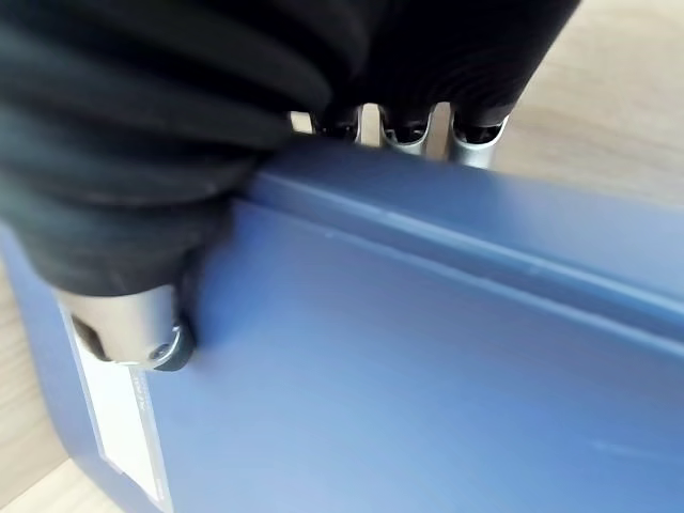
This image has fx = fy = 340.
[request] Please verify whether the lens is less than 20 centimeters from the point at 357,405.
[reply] Yes.
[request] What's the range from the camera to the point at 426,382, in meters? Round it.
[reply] 0.07 meters.
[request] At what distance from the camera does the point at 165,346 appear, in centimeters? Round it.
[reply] 10 centimeters.
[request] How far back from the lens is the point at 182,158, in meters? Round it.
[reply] 0.06 meters.
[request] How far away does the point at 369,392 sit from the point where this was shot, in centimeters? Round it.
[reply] 8 centimeters.
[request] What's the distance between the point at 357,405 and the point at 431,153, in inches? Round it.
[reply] 3 inches.
